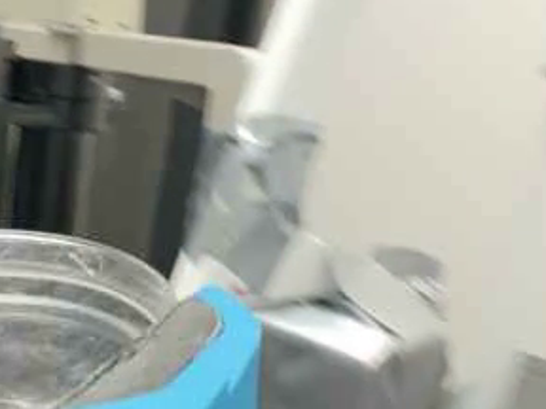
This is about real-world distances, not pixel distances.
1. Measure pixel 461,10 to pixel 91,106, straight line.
60.6 cm
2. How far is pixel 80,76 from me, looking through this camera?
44.8 cm
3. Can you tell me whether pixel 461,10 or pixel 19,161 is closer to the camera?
Pixel 19,161
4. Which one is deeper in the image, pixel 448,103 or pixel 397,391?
Pixel 448,103
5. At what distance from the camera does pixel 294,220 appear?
38.0 cm
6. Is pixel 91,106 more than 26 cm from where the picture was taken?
Yes
